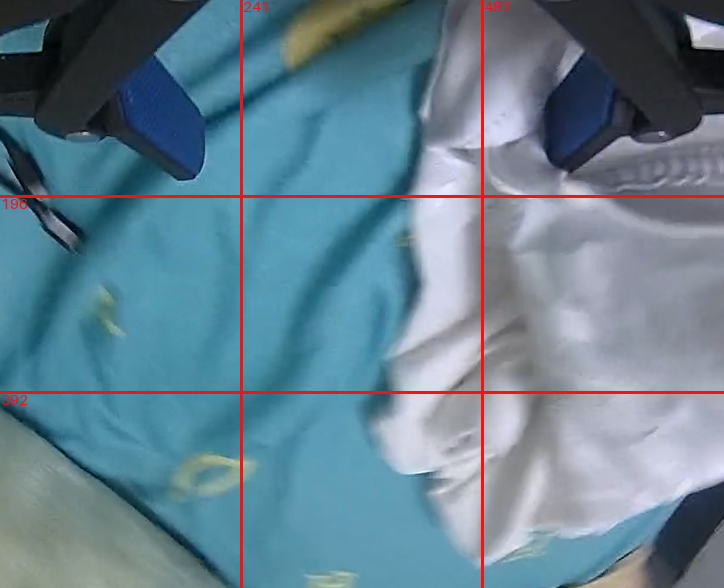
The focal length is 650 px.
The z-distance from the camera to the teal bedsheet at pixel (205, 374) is 0.316m.
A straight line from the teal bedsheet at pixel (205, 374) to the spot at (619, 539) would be 0.554m long.
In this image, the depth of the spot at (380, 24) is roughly 0.215m.
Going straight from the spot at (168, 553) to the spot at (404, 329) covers 0.200m.
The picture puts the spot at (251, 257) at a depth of 0.276m.
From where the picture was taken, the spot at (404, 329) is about 0.323m away.
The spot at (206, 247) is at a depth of 0.266m.
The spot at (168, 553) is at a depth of 0.360m.
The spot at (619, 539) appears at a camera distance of 0.656m.
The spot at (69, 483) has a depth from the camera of 0.299m.
